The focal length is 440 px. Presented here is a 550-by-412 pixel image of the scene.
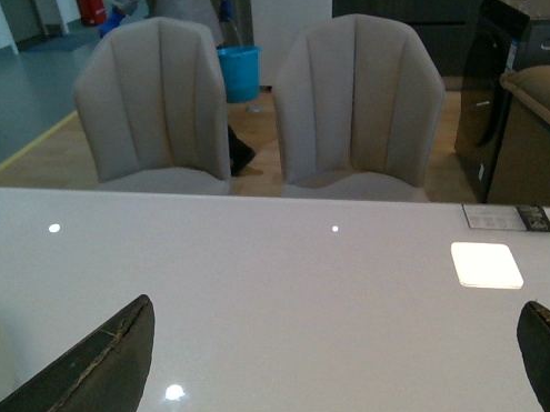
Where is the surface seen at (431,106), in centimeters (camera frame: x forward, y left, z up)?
(106.0, -38.1, 24.3)

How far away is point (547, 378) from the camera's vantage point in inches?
3.33

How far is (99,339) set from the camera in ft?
0.275

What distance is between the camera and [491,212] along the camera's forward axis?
0.750m

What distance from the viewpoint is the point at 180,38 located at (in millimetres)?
1165

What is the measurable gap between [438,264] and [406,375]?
21.5 cm

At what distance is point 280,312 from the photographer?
22.81 inches

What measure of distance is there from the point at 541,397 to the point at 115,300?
599mm

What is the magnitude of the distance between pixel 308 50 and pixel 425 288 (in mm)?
744

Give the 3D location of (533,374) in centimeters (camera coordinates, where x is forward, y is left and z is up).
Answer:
(9.2, -5.6, -3.7)

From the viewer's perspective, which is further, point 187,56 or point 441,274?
point 187,56

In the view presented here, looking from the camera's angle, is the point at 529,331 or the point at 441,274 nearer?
the point at 529,331

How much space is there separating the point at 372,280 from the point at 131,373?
567 mm

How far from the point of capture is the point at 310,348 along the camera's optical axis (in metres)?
0.525

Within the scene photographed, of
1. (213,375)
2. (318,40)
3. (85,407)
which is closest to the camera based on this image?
(85,407)

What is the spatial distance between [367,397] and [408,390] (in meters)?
0.046

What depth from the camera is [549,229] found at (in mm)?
700

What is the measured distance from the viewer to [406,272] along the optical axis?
0.635 metres

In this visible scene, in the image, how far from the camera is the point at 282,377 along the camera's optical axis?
0.491 meters

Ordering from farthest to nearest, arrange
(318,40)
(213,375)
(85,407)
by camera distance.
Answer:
(318,40)
(213,375)
(85,407)

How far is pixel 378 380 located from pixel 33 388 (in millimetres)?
466

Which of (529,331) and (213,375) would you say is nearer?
(529,331)

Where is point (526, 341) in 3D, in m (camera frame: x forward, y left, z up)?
(0.096, -0.057, -0.031)
